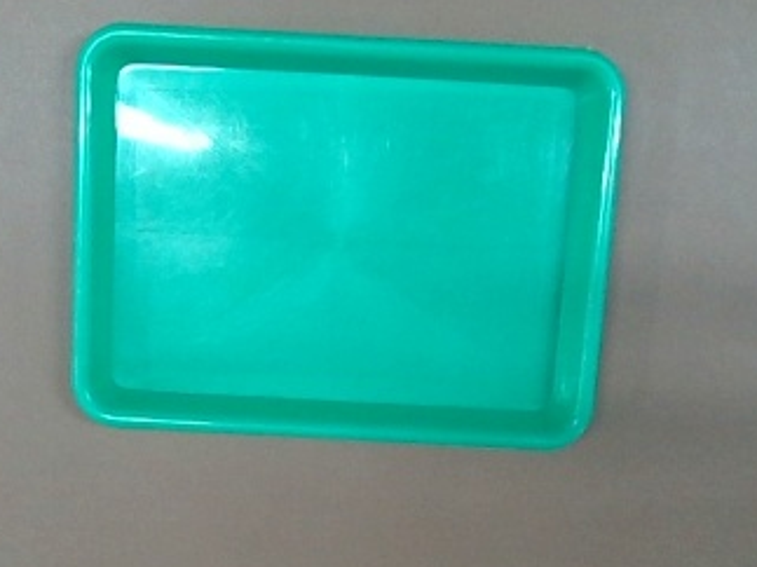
is the green tray thinner than 60 centimeters across
Answer in JSON. Answer: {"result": true}
